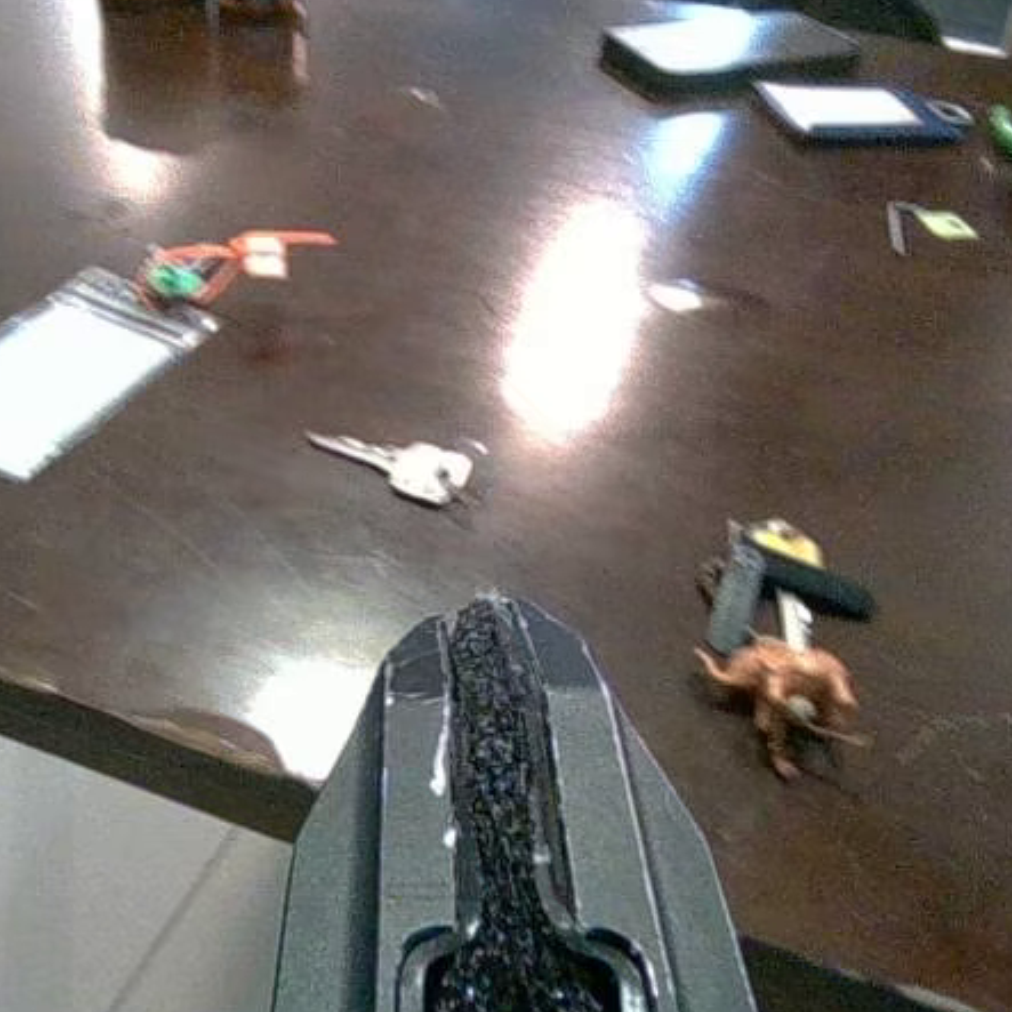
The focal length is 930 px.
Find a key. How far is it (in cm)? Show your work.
Pixel: (428, 474)
Edges: (309, 441), (463, 483)
Apparent size = √((463 - 309)² + (483 - 441)²) = 160 px
True size ≈ 5.4 cm
Distance = focal length × true size / apparent size = 930 × 5.4 / 160 = 31.4 cm
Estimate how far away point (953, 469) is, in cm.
32.5
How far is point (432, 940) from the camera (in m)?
0.07
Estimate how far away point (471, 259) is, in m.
0.40
